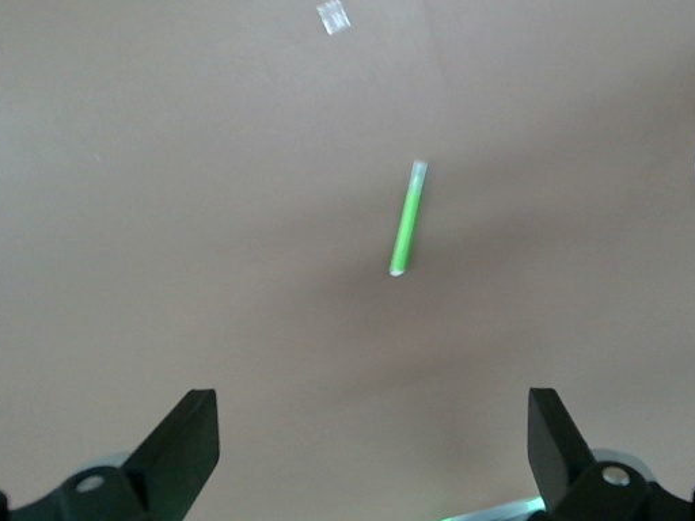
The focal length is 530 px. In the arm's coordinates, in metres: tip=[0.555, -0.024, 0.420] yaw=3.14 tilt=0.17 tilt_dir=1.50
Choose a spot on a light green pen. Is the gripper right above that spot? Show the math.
Light green pen: pixel (420, 168)
Going straight down, the gripper lands at: (402, 158)
Offset right in the image ≈ 0.020 m
Offset up in the image ≈ -0.011 m
Image right, in the arm's axes = (cos(yaw), sin(yaw)) = (cos(3.14), sin(3.14)) = (-1.000, 0.002)
Image up, in the arm's axes = (-sin(yaw), cos(yaw)) = (-0.002, -1.000)
Move = offset right * image right + offset up * image up = 0.020 * (-1.000, 0.002) + (-0.011) * (-0.002, -1.000) = (-0.020, 0.011) m
Target = tip + move = (0.555, -0.024) + (-0.020, 0.011) = (0.535, -0.013) m
Distance to move = sqrt((-0.020)^2 + 0.011^2) = 0.023 m
Lined up (within 0.02 m)? 0.023 >= 0.02, so no
